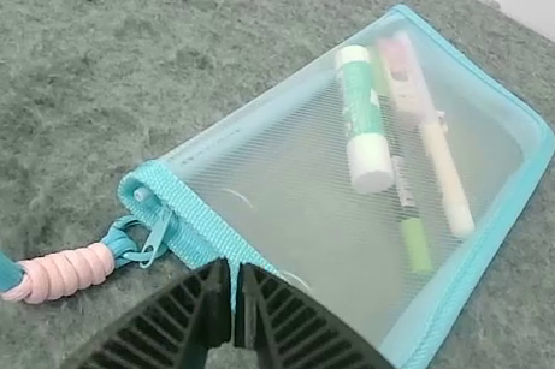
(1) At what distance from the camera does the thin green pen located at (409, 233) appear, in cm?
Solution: 28.1 cm
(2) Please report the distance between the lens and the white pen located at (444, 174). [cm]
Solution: 31.4 cm
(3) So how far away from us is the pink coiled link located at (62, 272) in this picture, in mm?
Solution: 202 mm
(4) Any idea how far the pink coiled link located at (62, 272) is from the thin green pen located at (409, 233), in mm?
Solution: 169 mm
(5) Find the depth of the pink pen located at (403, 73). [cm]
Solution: 35.9 cm
